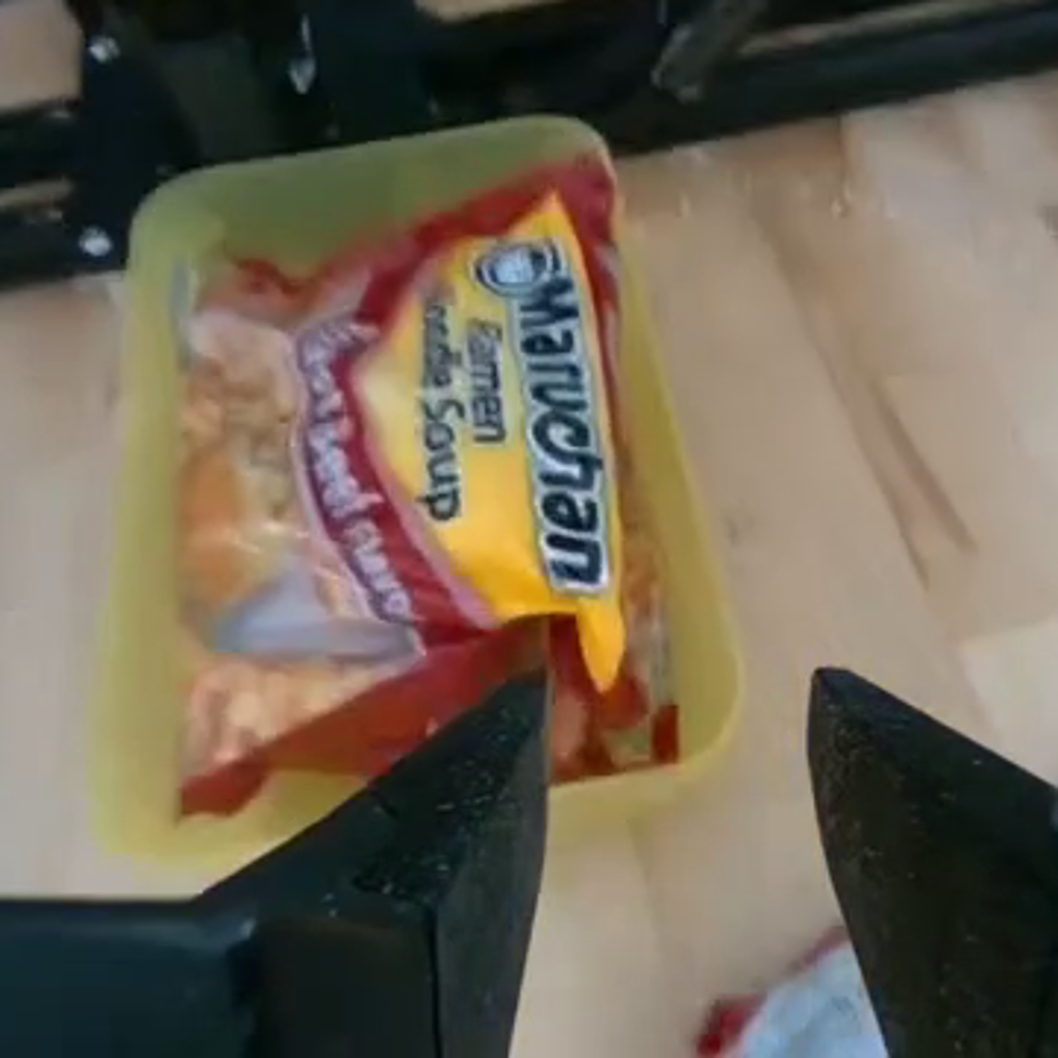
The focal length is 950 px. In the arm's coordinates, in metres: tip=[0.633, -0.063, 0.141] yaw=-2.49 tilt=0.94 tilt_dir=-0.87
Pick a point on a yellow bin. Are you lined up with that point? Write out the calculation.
Yellow bin: at (289, 207)
Spot straight below the gripper: (672, 932)
Gap right in the image ≈ -0.094 m
Gap up in the image ≈ 0.166 m
Image right, in the arm's axes = (cos(yaw), sin(yaw)) = (cos(-2.49), sin(-2.49)) = (-0.795, -0.606)
Image up, in the arm's axes = (-sin(yaw), cos(yaw)) = (0.606, -0.795)
Move = gap right · image right + gap up · image up = -0.094 · (-0.795, -0.606) + 0.166 · (0.606, -0.795) = (0.175, -0.075) m
Target = tip + move = (0.633, -0.063) + (0.175, -0.075) = (0.808, -0.138) m
Length of the move = √(0.175² + (-0.075)²) = 0.190 m
Lined up (within 0.02 m)? 0.190 ≥ 0.02, so no
